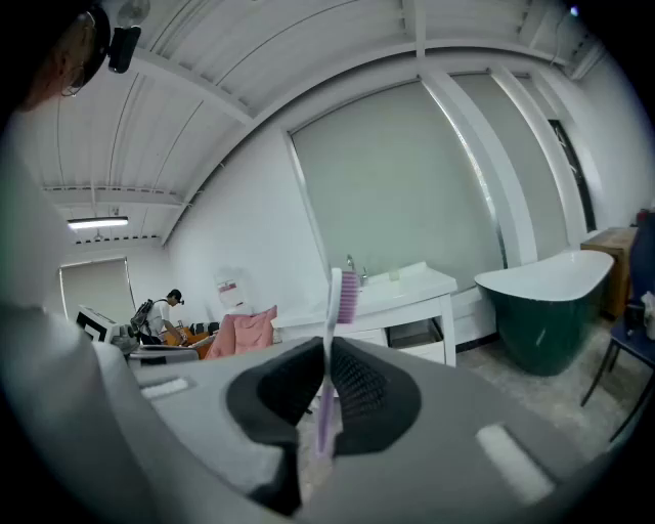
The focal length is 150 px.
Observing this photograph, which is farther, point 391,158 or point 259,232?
point 259,232

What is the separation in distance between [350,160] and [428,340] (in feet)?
4.920

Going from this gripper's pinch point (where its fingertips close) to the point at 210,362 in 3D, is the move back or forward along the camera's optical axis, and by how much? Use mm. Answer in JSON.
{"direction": "back", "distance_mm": 50}

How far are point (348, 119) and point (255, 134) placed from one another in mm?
1071

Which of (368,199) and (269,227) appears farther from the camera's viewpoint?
(269,227)

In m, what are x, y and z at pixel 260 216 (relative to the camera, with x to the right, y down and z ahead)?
(-0.694, -0.448, 1.452)

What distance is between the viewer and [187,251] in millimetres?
2151

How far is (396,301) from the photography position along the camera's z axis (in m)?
0.647

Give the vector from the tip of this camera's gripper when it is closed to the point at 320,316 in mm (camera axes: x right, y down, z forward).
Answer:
(-37, 236, 663)

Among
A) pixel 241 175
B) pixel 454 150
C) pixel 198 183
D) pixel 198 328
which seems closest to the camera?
pixel 454 150

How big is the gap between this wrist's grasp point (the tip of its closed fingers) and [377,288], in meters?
0.961

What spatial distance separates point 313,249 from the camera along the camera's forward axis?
1.283m

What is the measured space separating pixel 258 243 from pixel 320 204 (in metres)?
0.741

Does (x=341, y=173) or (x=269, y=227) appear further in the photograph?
(x=269, y=227)

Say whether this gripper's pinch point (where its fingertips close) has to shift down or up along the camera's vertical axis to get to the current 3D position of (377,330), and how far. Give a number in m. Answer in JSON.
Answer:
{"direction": "down", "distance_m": 0.285}

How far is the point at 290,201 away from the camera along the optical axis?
1.314 meters

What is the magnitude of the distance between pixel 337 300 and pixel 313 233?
122.7 centimetres

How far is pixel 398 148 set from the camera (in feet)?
3.574

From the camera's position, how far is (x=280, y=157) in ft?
4.291

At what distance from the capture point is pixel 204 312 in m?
2.142

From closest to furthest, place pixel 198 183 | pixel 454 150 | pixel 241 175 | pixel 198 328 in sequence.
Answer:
1. pixel 454 150
2. pixel 241 175
3. pixel 198 183
4. pixel 198 328

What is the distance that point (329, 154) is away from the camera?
1296 millimetres

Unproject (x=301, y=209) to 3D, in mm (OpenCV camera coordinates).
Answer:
(-241, -445, 1284)

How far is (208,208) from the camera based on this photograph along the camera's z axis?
180.3 cm

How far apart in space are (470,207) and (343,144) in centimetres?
122.8

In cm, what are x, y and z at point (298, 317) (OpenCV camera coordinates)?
(-17.3, 31.7, 82.2)

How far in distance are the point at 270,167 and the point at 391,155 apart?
1143 millimetres
